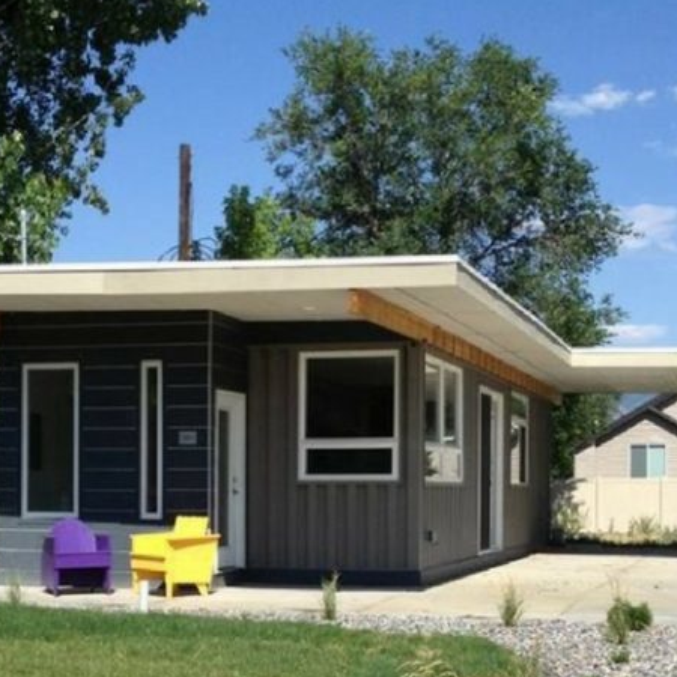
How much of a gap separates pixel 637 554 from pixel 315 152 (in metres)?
16.6

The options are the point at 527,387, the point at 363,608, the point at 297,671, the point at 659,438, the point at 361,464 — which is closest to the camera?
the point at 297,671

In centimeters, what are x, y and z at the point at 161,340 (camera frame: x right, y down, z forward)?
(-194, 3, 1583)

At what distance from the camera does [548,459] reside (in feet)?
93.7

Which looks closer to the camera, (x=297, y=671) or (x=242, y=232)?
(x=297, y=671)

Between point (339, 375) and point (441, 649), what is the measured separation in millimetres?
6491

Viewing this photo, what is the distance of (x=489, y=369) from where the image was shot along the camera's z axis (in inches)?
817

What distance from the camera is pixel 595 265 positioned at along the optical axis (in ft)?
123

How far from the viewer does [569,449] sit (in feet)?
128

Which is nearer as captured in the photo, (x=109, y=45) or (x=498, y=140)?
(x=109, y=45)

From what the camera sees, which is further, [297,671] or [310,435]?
[310,435]

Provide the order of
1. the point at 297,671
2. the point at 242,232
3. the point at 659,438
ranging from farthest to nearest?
the point at 659,438 → the point at 242,232 → the point at 297,671

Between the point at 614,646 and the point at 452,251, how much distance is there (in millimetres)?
26510

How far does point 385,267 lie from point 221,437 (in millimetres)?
3557

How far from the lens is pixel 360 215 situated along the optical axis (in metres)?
37.7

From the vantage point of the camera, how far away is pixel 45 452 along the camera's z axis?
53.7ft

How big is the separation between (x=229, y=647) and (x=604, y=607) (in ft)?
17.7

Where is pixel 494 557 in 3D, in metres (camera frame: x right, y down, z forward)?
(2.34, 3.29, 21.51)

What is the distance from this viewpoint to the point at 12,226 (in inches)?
855

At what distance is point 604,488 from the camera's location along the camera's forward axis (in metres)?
36.0

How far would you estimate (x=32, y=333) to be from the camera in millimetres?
16384

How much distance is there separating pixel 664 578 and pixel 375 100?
822 inches

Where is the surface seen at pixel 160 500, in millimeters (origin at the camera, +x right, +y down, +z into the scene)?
(-1951, 1769, 15721)
